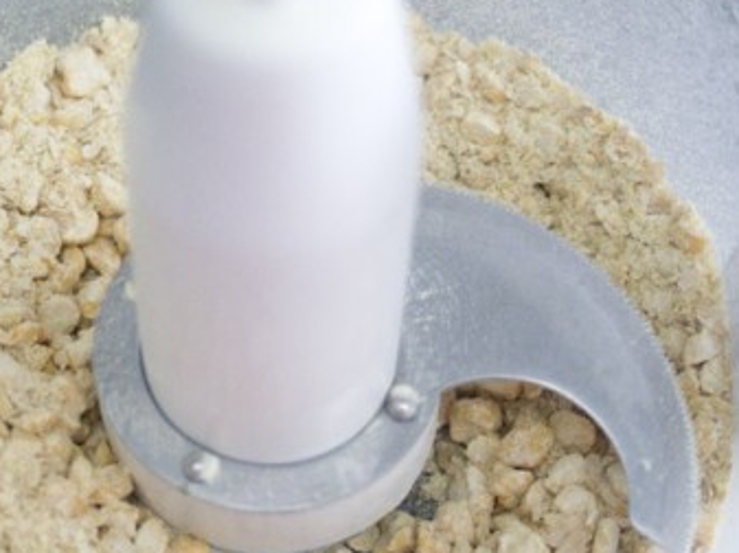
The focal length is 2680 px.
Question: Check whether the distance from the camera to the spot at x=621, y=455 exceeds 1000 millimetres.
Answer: No.

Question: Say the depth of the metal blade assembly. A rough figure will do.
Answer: It's about 441 millimetres away.

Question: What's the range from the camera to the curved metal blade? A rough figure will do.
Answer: Maybe 440 millimetres.

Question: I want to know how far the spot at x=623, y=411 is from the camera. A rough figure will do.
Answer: Depth: 435 millimetres.

